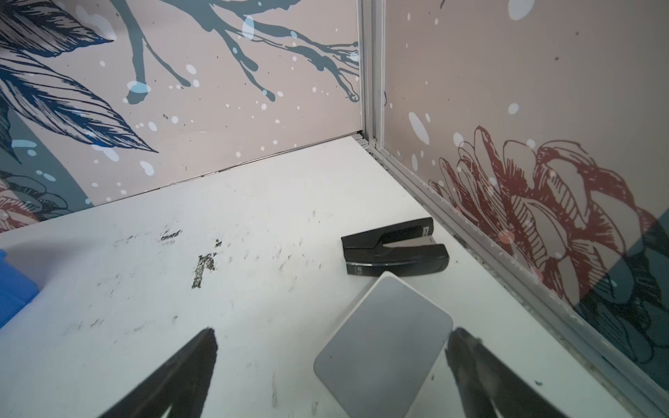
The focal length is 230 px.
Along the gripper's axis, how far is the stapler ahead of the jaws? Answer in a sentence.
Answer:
The stapler is 124 millimeters ahead.
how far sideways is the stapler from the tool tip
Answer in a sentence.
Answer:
It comes to 59 millimeters right.
